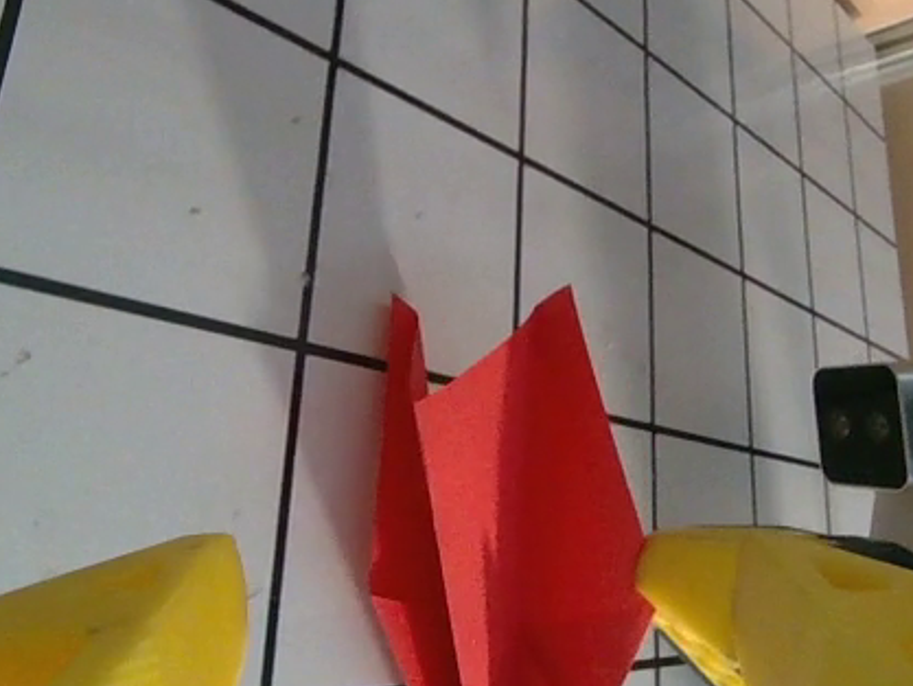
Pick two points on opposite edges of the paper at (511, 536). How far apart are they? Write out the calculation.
Real size ≈ 8.2 cm
Edge pixels: (375, 544), (639, 530)
Apparent size = √((639 − 375)² + (544 − 530)²) = 264 px
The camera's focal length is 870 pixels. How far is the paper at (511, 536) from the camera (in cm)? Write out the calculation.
Distance = focal length × real size ÷ apparent size = 870 × 8.2 ÷ 264 = 27.0 cm
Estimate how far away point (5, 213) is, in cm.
20.7
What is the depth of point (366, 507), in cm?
27.1
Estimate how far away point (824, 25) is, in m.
0.698
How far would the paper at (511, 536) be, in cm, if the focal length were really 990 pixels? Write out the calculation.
Distance = focal length × real size ÷ apparent size = 990 × 8.2 ÷ 264 = 30.7 cm
